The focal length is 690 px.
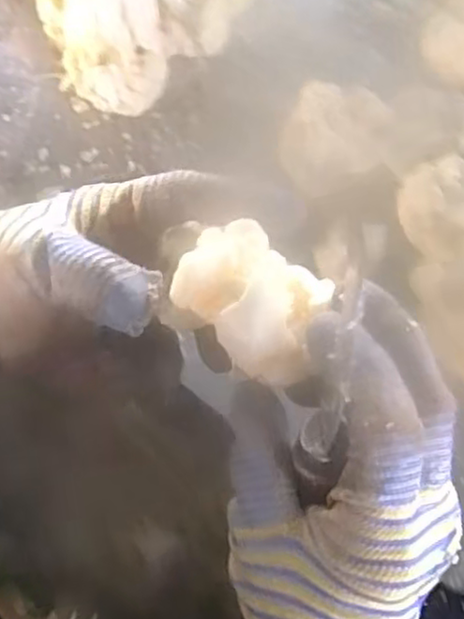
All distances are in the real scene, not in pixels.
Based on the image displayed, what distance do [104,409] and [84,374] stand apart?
3.8cm

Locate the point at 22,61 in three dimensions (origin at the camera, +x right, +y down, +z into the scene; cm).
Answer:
(-13.7, -16.3, 45.2)

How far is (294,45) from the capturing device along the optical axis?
476mm

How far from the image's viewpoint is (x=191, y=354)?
1.335 feet

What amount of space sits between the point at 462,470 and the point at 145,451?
1.067ft

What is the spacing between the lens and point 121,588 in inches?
23.36

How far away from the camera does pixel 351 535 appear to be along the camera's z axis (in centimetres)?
20.1

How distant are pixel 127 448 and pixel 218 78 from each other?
34.2 centimetres

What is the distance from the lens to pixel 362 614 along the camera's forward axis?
20.7 centimetres

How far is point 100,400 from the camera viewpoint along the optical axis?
0.65 m

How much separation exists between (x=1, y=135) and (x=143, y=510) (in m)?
0.34

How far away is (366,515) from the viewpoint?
196 millimetres

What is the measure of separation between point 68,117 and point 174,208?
0.23 m

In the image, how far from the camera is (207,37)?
0.42m

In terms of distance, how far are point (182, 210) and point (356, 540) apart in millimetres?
140

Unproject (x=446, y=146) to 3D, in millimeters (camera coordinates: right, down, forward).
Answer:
(131, -99, 415)

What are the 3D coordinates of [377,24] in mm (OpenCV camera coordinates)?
(103, -200, 478)

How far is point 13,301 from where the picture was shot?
0.891ft
